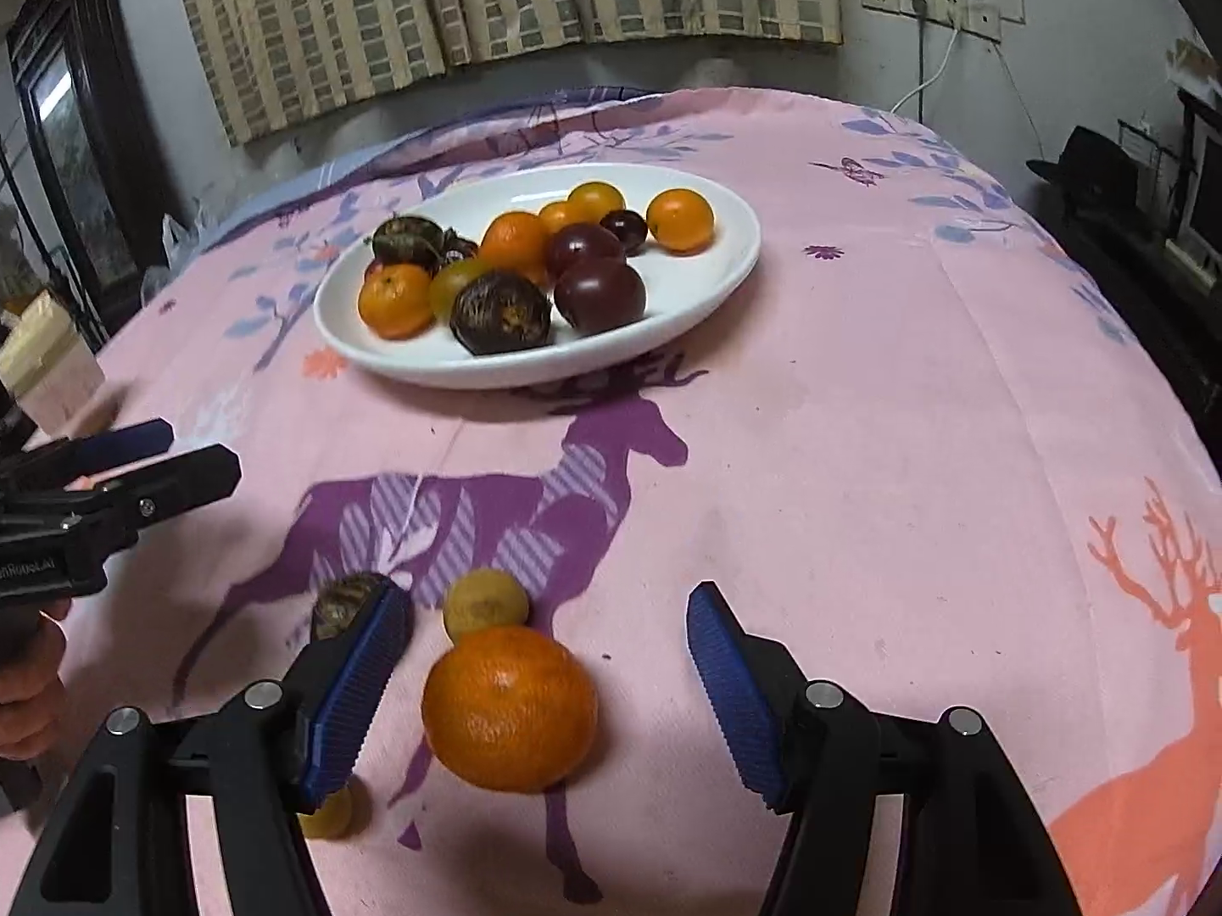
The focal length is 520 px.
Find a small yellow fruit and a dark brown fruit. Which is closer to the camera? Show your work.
Small yellow fruit: at (484, 598), depth ~ 14.3 cm
Dark brown fruit: at (499, 315), depth ~ 21.4 cm
Depths: 14.3 < 21.4
Closer: small yellow fruit
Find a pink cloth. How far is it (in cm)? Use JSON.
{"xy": [899, 449], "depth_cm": 16.4}
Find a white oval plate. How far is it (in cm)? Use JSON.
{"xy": [447, 365], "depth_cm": 19.5}
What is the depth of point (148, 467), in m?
0.13
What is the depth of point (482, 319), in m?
0.21
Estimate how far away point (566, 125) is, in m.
0.50
